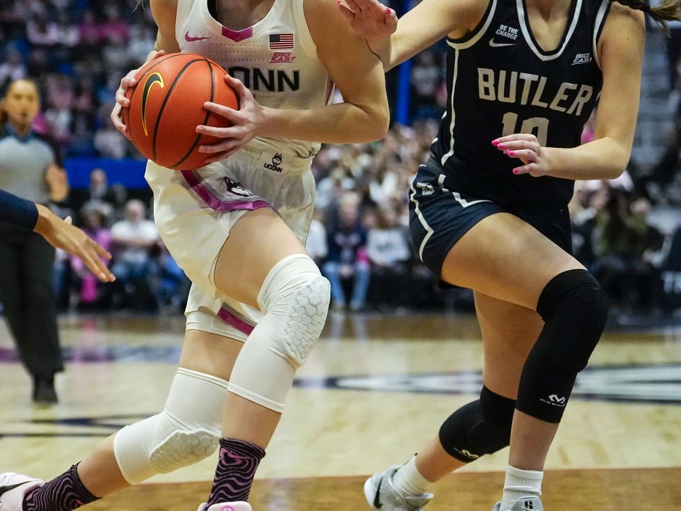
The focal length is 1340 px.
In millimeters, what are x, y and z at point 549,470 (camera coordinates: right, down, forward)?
(860, 888, 5634)

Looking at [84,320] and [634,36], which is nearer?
[634,36]

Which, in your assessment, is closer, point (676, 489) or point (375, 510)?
point (375, 510)

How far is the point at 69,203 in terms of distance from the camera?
14.6m

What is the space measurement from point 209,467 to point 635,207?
31.2 ft

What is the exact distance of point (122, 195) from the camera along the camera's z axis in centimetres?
1552

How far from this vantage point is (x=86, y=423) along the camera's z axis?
22.5 feet

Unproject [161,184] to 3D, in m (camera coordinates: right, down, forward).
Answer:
(-0.49, -0.20, 3.64)

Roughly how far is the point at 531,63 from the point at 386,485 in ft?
4.44

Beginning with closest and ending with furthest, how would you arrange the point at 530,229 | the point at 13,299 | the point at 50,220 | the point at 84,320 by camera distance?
the point at 50,220, the point at 530,229, the point at 13,299, the point at 84,320

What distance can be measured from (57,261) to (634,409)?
8.65m

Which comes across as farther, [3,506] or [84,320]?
[84,320]

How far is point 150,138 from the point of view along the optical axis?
3.38 metres

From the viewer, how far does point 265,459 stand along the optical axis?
5902mm

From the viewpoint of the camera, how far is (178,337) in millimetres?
11719

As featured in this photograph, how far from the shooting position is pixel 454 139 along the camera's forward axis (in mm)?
4116

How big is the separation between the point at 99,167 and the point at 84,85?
106 inches

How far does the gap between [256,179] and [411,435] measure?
3024 millimetres

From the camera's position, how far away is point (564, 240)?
13.4ft

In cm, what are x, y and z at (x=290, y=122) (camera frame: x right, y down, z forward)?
(-13, -35, 346)

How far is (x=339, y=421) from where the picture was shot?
6.96m

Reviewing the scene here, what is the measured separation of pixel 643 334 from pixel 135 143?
9029 millimetres

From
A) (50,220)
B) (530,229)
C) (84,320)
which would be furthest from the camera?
(84,320)
